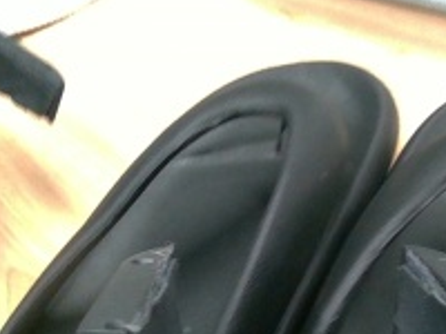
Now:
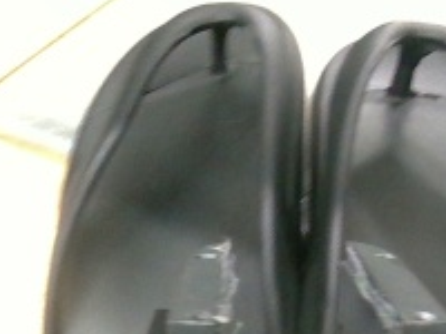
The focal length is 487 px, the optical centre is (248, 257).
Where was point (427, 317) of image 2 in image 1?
moved
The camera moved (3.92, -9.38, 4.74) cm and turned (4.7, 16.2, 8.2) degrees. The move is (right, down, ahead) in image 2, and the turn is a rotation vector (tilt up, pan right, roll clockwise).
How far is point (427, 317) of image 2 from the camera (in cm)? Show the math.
Match in image 1: it moved, so can't triangulate
Depth by eye ≈ 7.7 cm
